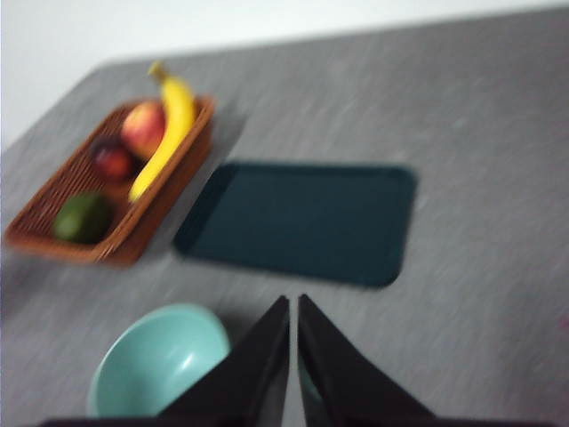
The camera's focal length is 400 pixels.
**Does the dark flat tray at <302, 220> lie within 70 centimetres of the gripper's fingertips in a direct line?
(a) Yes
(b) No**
a

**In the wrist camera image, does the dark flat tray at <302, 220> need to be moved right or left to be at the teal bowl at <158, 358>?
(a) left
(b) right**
a

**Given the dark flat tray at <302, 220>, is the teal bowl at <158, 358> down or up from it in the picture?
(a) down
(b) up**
a

